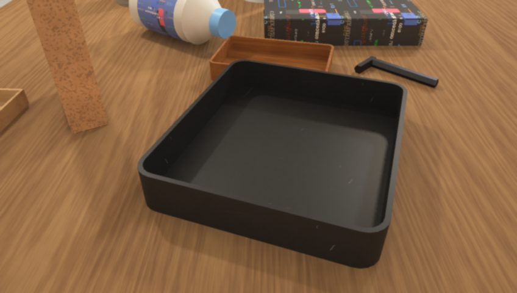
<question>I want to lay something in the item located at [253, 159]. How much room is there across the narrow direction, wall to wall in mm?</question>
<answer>146</answer>
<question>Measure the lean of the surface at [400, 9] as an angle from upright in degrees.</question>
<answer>90</answer>
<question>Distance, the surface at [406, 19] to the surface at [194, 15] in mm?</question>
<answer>232</answer>
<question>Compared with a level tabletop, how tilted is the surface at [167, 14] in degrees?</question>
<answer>78</answer>
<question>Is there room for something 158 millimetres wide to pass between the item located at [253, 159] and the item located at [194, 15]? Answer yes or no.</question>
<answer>No</answer>
